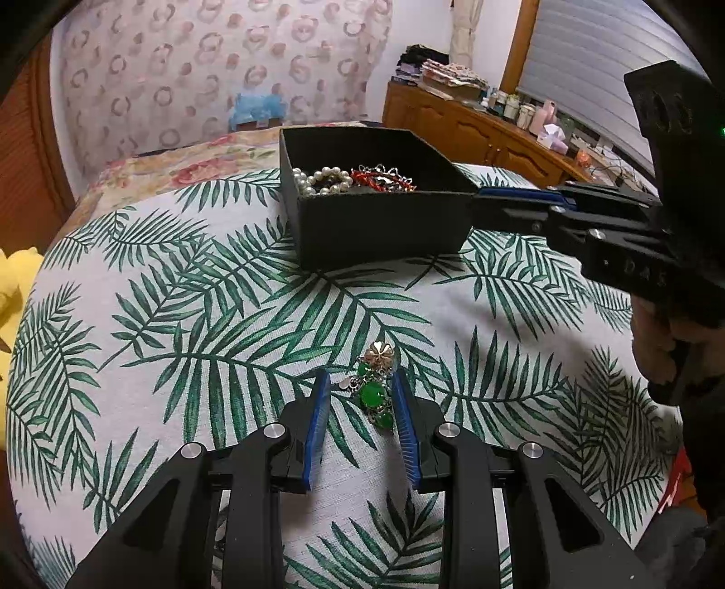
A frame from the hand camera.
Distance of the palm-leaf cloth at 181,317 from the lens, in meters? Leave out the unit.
0.144

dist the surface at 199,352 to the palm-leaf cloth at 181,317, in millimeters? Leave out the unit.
29

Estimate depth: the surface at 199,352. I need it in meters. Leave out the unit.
0.134

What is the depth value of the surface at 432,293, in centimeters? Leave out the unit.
18.4

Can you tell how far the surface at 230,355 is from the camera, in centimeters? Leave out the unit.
13.6

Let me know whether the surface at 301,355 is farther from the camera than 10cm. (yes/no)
yes

